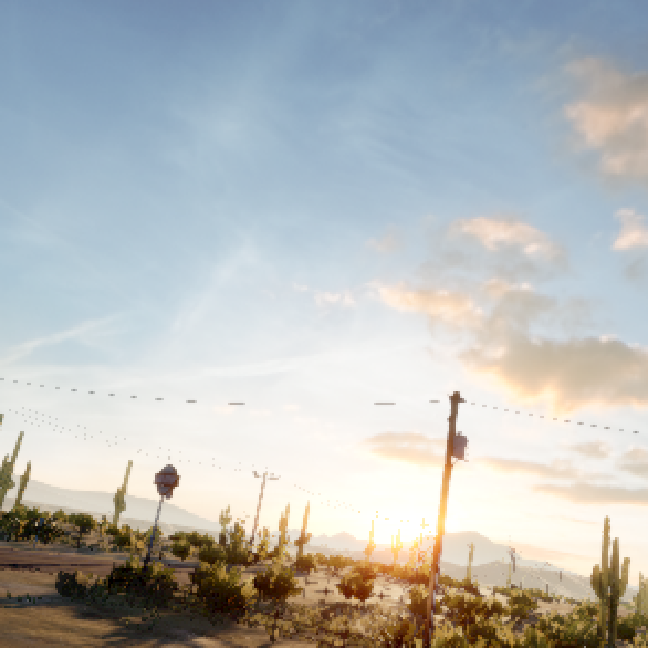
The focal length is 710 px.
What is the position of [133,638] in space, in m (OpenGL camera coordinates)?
(-4.69, -7.90, -17.43)

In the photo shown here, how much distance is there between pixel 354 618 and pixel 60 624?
1609 centimetres

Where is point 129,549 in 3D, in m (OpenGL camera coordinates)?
(-14.00, -16.65, -50.85)

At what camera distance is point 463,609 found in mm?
44935

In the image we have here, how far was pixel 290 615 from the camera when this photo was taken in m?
29.5

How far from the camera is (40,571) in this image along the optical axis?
87.8 ft

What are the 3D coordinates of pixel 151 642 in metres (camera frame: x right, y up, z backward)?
(-4.23, -7.97, -17.34)

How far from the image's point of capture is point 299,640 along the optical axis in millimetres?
22608

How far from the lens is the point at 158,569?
27.3 meters

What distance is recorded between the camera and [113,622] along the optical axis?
1940 centimetres

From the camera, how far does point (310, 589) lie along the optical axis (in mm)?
45681

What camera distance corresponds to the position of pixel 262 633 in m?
22.8

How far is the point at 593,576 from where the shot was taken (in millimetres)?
49049
